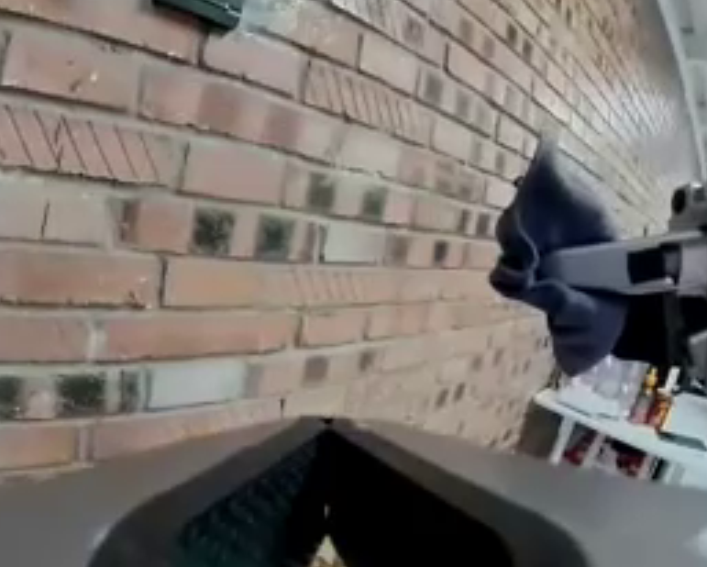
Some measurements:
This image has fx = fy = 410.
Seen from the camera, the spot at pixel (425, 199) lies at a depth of 628 mm.
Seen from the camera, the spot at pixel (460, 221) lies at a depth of 716 mm.
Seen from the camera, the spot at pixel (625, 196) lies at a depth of 1524 mm.
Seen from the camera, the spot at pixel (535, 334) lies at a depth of 1141 mm.
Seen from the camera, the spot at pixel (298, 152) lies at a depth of 448 mm.
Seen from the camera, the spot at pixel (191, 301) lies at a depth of 417 mm.
